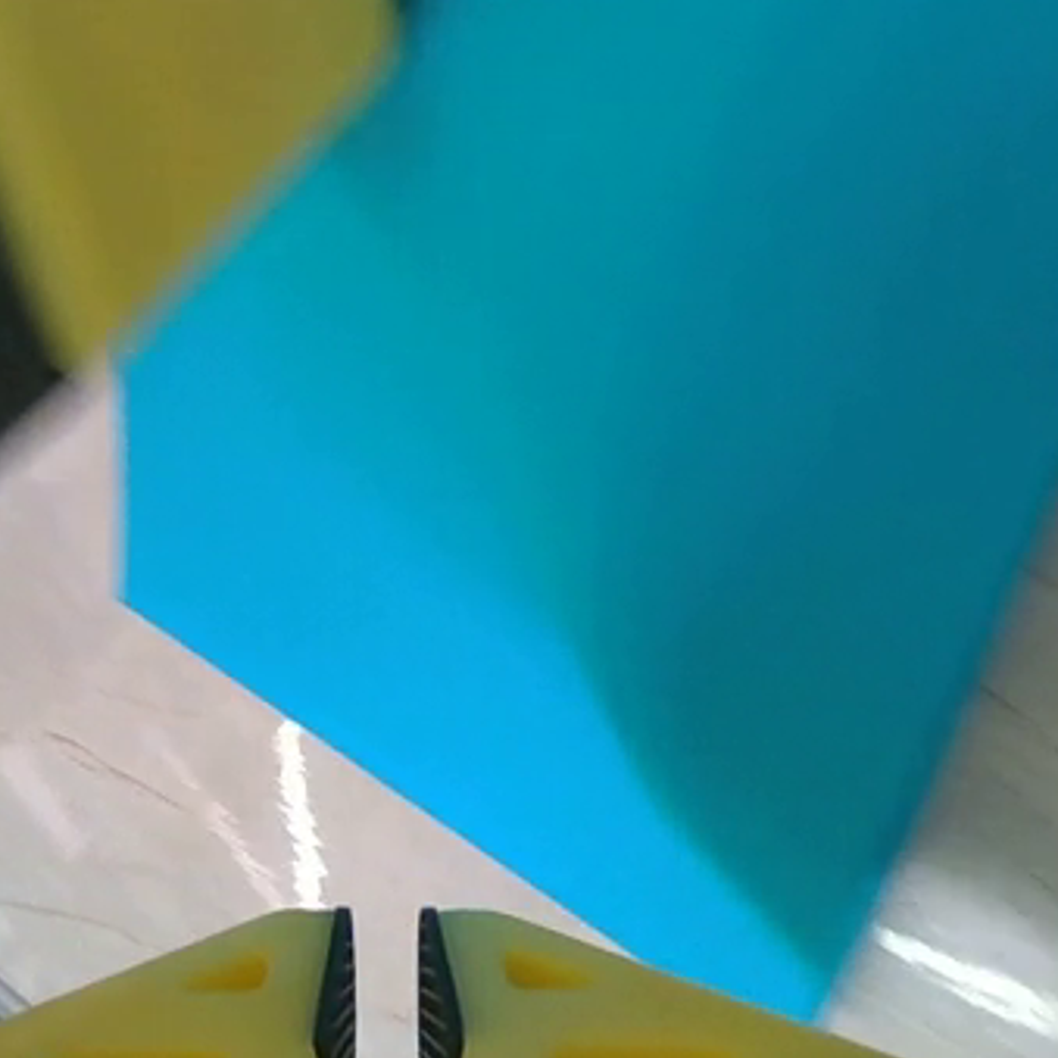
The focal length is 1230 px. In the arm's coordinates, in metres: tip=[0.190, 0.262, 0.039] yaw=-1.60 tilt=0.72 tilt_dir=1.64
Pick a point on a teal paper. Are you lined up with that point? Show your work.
Teal paper: pixel (600, 454)
Going straight down, the gripper lands at: (611, 751)
Offset right in the image ≈ -0.003 m
Offset up in the image ≈ 0.030 m
Image right, in the arm's axes = (cos(yaw), sin(yaw)) = (cos(-1.60), sin(-1.60)) = (-0.029, -1.000)
Image up, in the arm's axes = (-sin(yaw), cos(yaw)) = (1.000, -0.029)
Move = offset right * image right + offset up * image up = -0.003 * (-0.029, -1.000) + 0.030 * (1.000, -0.029) = (0.030, 0.002) m
Target = tip + move = (0.190, 0.262) + (0.030, 0.002) = (0.220, 0.264) m
Distance to move = sqrt(0.030^2 + 0.002^2) = 0.030 m
Lined up (within 0.02 m)? 0.030 >= 0.02, so no
